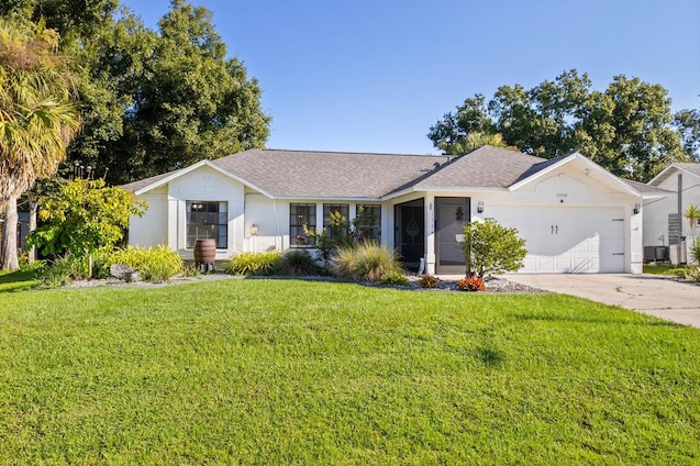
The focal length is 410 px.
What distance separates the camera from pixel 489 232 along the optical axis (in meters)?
10.2

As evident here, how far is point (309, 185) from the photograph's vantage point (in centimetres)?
1546

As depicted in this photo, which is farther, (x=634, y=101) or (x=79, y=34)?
(x=634, y=101)

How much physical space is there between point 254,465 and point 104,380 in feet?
8.11

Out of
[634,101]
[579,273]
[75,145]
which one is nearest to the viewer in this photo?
[579,273]

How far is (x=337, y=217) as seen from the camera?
14251mm

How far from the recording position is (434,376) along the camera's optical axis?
5.16 meters

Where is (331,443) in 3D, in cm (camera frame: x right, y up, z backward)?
(-18, -203, -399)

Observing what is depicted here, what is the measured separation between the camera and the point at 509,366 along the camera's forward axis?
17.7 ft

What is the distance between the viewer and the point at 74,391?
15.7 ft

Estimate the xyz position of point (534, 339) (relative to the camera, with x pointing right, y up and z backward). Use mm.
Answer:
(2727, -1566, -6102)

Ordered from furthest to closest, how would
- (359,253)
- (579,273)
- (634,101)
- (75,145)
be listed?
(634,101), (75,145), (579,273), (359,253)

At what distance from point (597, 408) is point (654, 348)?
197 centimetres

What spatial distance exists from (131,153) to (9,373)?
1669cm

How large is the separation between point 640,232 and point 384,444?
13.8 metres

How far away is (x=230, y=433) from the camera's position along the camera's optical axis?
4.12 m

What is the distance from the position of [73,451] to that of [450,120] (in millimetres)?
33736

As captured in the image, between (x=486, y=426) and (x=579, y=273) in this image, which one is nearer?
(x=486, y=426)

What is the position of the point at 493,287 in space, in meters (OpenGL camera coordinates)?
(3.44, -1.30, -9.86)

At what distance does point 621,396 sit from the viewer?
15.7ft

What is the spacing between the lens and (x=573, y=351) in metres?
5.76

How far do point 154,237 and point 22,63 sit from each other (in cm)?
615

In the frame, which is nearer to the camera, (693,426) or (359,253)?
(693,426)
